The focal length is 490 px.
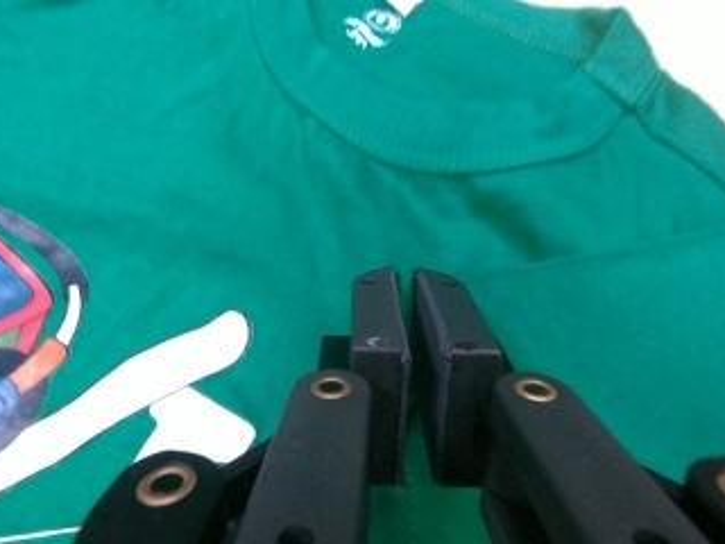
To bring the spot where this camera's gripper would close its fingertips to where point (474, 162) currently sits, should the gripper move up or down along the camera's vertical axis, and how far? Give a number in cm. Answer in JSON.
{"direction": "up", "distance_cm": 3.6}

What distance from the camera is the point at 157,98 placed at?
14.8cm

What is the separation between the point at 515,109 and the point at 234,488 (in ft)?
0.403

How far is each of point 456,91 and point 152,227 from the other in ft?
0.312

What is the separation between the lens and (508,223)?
0.110 m

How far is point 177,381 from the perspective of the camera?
11.1 cm

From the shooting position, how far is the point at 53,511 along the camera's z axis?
100 millimetres

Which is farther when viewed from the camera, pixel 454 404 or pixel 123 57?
pixel 123 57

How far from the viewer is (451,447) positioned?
0.077 m

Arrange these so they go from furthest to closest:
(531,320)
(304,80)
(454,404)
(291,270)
(304,80) → (291,270) → (531,320) → (454,404)

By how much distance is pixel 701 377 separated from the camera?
93mm

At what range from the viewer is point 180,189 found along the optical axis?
5.26 inches

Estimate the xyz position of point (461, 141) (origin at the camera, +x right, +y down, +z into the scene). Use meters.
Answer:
(0.027, -0.036, 0.135)

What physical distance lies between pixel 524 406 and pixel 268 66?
0.428ft

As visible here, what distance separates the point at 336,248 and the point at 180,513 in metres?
0.082

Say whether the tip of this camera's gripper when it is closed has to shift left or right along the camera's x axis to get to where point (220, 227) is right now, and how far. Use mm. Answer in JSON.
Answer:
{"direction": "left", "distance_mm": 44}

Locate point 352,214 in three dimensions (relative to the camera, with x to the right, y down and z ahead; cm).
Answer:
(-0.3, -1.5, 13.0)

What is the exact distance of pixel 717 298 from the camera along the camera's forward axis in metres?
0.098

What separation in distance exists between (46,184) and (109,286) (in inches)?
1.55

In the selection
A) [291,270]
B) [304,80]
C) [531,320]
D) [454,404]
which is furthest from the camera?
[304,80]

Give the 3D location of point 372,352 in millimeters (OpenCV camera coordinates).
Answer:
(2, 12, 75)

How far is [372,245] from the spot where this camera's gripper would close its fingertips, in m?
0.019

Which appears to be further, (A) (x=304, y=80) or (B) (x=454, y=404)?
(A) (x=304, y=80)

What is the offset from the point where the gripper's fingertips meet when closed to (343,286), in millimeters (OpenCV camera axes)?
(-12, -3, 7)

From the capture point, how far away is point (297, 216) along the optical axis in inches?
5.11

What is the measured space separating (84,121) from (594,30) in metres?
0.158

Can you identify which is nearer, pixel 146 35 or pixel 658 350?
pixel 658 350
